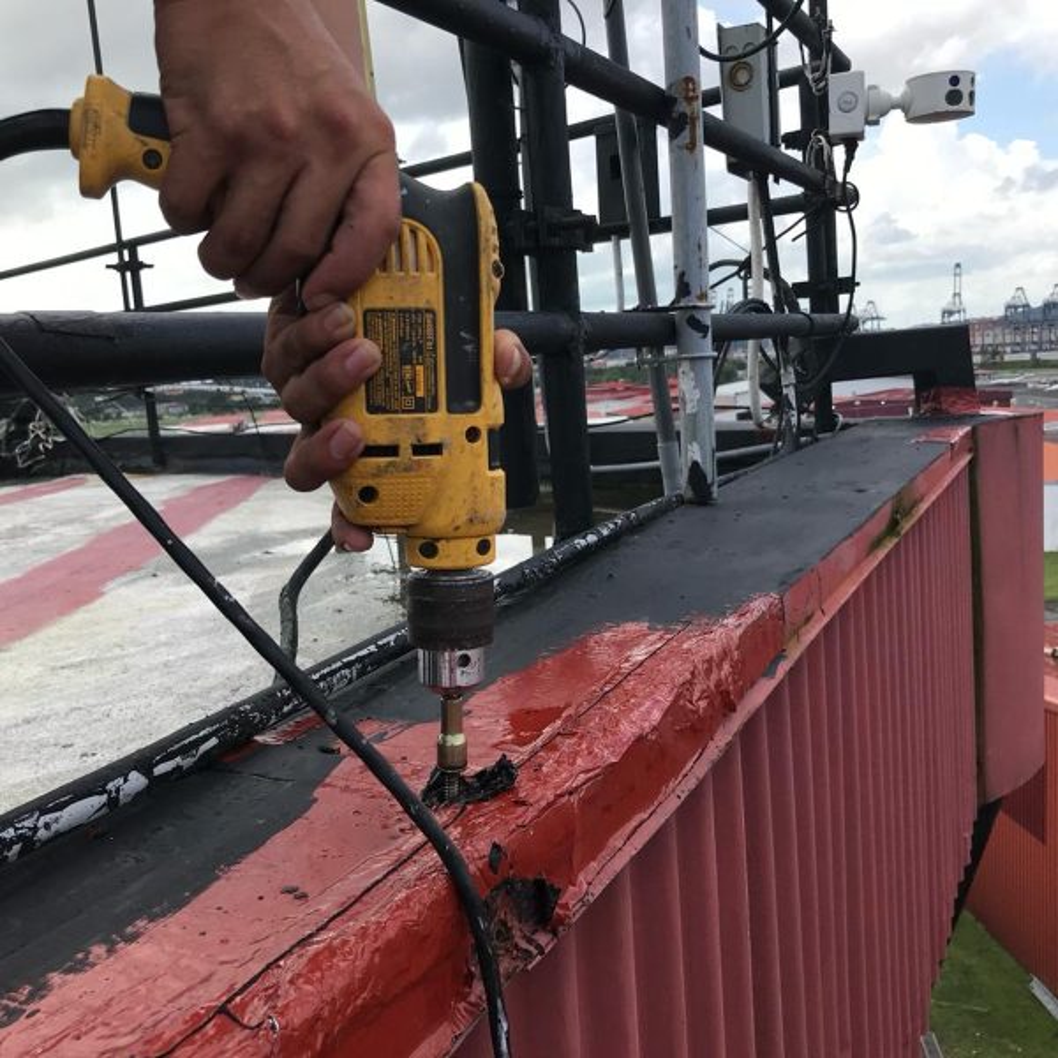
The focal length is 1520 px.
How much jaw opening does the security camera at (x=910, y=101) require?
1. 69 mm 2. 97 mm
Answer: 2.
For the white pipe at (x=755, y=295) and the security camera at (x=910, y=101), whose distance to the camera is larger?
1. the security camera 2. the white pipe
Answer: 1.
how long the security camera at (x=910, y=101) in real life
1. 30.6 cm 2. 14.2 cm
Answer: 1.
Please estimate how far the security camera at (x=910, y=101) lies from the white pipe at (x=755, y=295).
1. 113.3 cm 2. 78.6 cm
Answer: 2.
